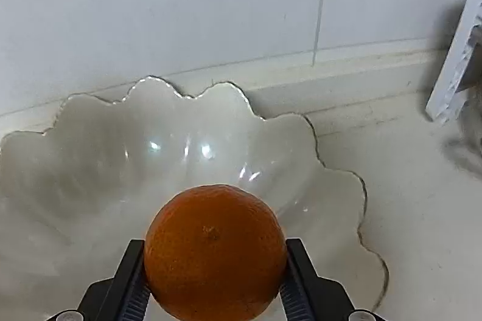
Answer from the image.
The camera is 259 mm above the counter.
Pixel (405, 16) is 91 mm above the counter.
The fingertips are 137 mm off the counter.
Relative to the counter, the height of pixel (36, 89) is 80 mm.
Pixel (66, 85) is 76 mm above the counter.
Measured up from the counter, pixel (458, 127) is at 0 mm.
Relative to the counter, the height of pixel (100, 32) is 118 mm.
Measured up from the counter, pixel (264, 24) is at 98 mm.
